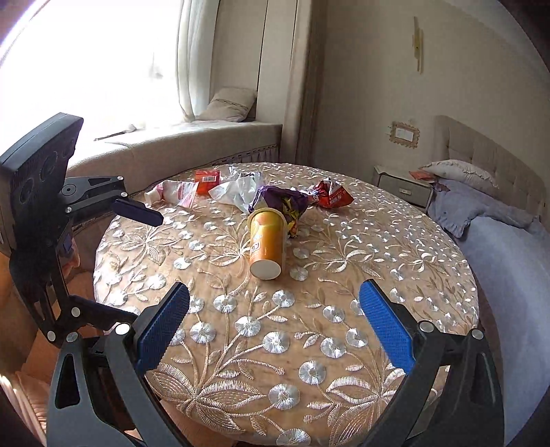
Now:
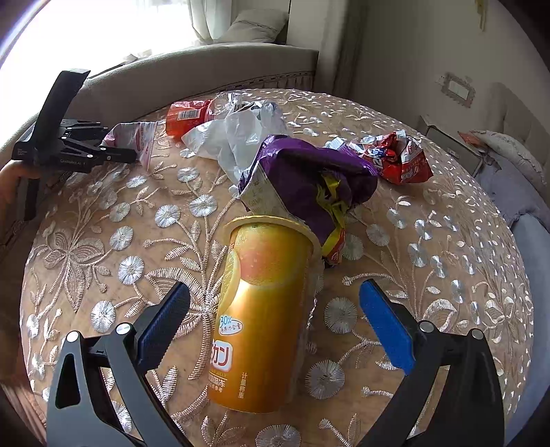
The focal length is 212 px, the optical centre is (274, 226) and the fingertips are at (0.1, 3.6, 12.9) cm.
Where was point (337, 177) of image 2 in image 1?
[290, 199]
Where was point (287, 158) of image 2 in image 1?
[270, 192]
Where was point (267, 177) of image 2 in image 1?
[263, 198]
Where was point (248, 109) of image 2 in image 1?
[248, 175]
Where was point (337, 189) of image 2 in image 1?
[291, 205]
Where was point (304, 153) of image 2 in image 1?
[277, 190]
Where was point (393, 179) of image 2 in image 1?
[325, 205]
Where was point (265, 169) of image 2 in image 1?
[263, 196]
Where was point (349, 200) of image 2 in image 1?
[297, 210]
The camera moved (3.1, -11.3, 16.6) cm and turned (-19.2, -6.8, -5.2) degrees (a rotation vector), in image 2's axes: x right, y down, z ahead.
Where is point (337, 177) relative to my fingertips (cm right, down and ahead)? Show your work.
In image 1: (290, 199)
Lens distortion: small
Without the rotation = (290, 199) rotated by (19.2, 6.8, 5.2) degrees = (325, 122)
Parallax in y = 122 − 177 = -55 px
Pixels from centre = 122 − 226 = -104 px
Depth = (focal length × move down − pixels from centre × move ahead) / parallax = (212 × (-11.3) − (-104) × 16.6) / (-55) = (-2395.6 − (-1726.4)) / (-55) = -669.2 / (-55) = 12.2 cm
Right of the camera ≈ 3.8 cm
Down from the camera ≈ -3.0 cm
From the fingertips = (right, down, depth) − fingertips = (3.8, -3.0, 12.2) − (0.1, 3.6, 12.9) = (3.7, -6.6, -0.7) cm
If I closed now, would that point be between the fingertips? no
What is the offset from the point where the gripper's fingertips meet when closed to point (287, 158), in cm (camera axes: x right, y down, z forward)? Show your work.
In image 1: (270, 192)
Lens distortion: small
Without the rotation = (270, 192) rotated by (19.2, 6.8, 5.2) degrees = (304, 112)
Parallax in y = 112 − 158 = -46 px
Pixels from centre = 112 − 226 = -114 px
Depth = (focal length × move down − pixels from centre × move ahead) / parallax = (212 × (-11.3) − (-114) × 16.6) / (-46) = (-2395.6 − (-1892.4)) / (-46) = -503.2 / (-46) = 10.9 cm
Right of the camera = (x − centre x) × depth / focal length = (287 − 274) × 10.9 / 212 = 0.7 cm
Down from the camera = (y − centre y) × depth / focal length = (158 − 226) × 10.9 / 212 = -3.5 cm
From the fingertips = (right, down, depth) − fingertips = (0.7, -3.5, 10.9) − (0.1, 3.6, 12.9) = (0.6, -7.1, -2.0) cm
If I closed now, would that point be between the fingertips? no
